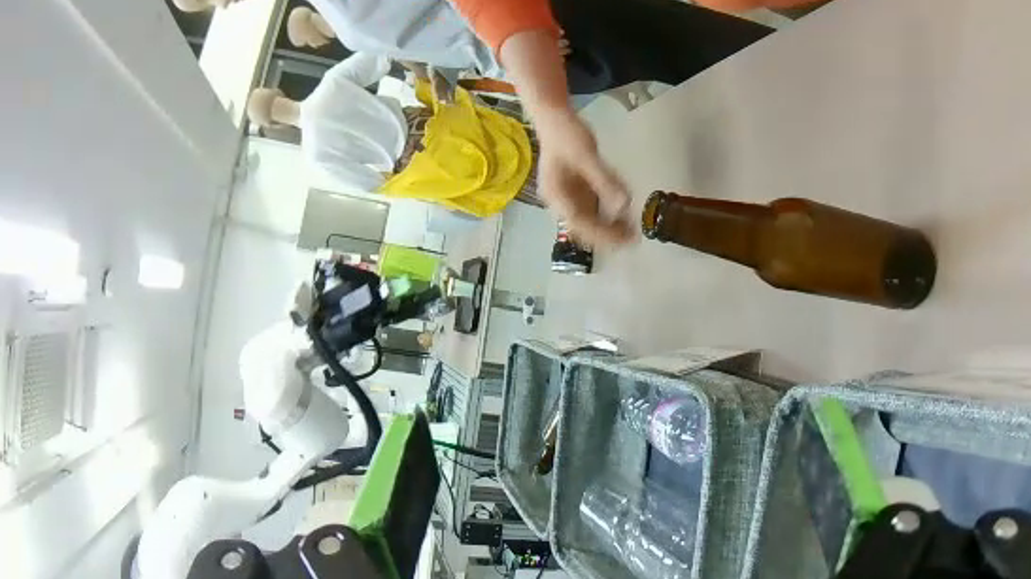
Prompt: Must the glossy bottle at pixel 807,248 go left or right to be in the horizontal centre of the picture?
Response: left

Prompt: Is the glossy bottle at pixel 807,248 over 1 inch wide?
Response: yes

